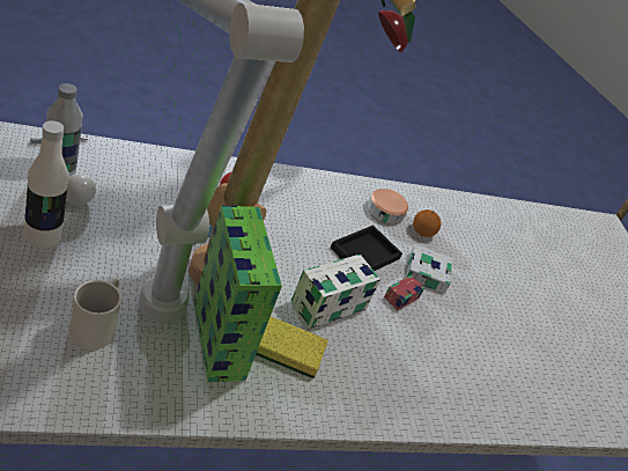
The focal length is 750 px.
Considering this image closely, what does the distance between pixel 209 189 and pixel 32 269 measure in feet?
1.290

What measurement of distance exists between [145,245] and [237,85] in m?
0.561

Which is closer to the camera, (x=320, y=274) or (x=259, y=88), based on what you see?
(x=259, y=88)

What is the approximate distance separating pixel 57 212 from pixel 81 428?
0.362 meters

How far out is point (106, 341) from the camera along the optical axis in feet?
3.828

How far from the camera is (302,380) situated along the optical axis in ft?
4.041

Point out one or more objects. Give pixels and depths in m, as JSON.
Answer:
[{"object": "ball", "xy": [80, 189], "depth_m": 1.336}, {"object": "sponge", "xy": [292, 347], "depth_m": 1.242}, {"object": "box", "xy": [404, 292], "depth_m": 1.407}]

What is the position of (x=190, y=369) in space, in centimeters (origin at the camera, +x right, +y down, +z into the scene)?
(-19.2, 20.8, 118.6)

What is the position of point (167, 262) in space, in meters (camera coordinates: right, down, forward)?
(-0.225, 0.040, 1.164)

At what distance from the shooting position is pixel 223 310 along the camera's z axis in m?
1.106

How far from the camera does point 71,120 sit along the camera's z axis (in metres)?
1.327

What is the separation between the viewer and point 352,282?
51.55 inches

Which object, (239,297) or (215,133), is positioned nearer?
(215,133)

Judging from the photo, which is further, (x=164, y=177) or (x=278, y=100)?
(x=164, y=177)

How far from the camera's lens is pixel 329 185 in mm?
1633

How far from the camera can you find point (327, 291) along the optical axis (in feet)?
4.193

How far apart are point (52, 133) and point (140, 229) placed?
0.285 metres

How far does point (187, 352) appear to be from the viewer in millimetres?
1208
